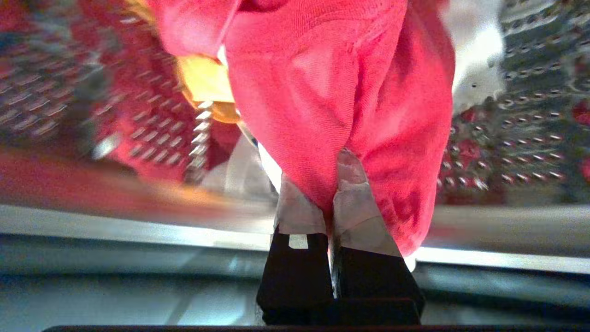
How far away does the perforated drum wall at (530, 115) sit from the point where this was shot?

That's 8.5 inches.

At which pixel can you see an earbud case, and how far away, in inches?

I can't spot any earbud case.

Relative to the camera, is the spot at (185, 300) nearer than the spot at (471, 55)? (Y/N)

Y.

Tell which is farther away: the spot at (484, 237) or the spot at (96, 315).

The spot at (484, 237), by depth.

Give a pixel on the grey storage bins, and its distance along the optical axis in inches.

No grey storage bins in view, so I can't say.

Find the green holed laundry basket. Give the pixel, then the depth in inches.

I'd need a view that shows the green holed laundry basket, and this one doesn't.

